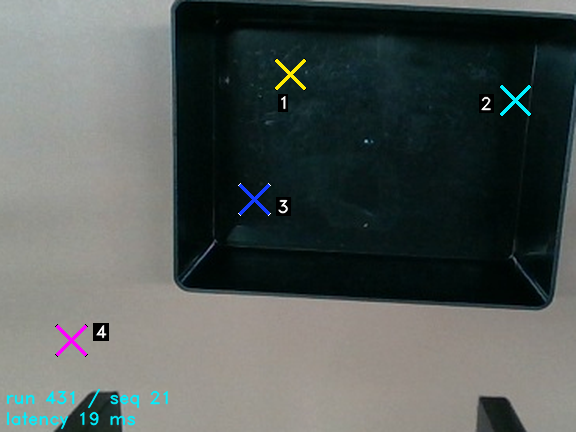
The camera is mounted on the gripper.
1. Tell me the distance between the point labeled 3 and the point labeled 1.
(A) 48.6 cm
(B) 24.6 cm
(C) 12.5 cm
(C)
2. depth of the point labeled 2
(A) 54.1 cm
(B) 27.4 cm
(A)
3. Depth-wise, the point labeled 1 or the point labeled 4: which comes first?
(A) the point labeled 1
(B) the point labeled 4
(A)
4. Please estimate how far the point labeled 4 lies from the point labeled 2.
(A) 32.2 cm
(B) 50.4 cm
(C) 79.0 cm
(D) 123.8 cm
(B)
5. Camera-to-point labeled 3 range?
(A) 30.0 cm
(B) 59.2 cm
(B)
